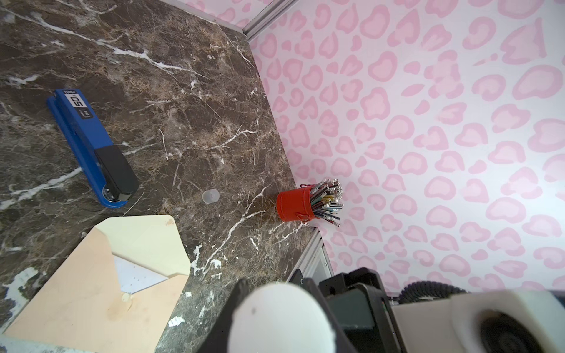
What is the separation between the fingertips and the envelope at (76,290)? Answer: About 11.5 inches
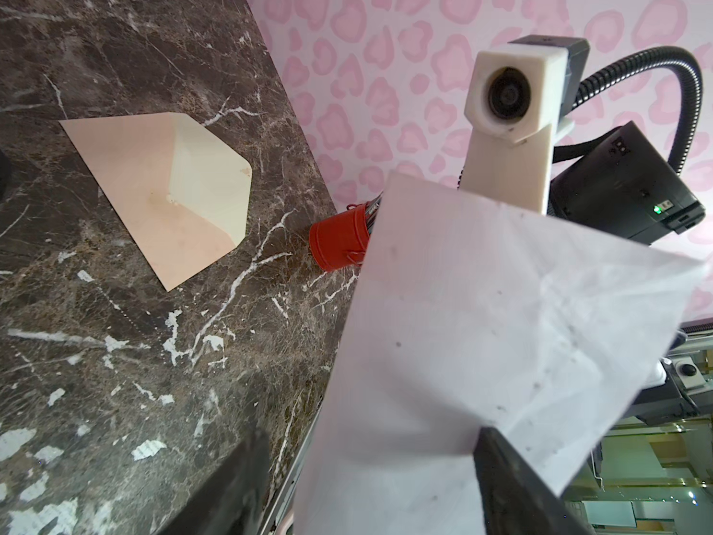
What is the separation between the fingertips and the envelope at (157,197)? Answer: About 13.6 inches
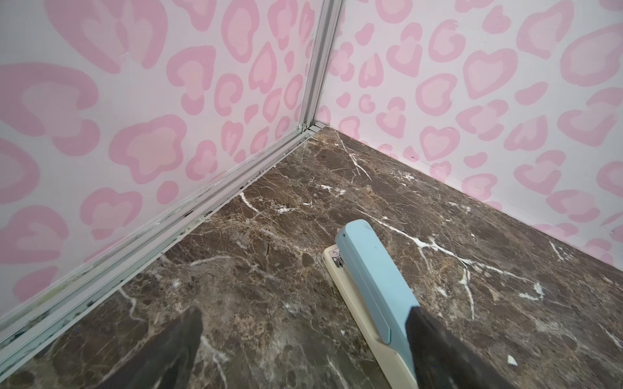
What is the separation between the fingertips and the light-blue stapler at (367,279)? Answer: About 4.9 inches
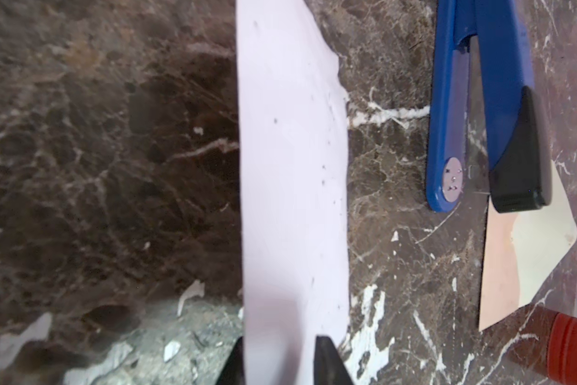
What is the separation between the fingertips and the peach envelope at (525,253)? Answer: About 14.0 inches
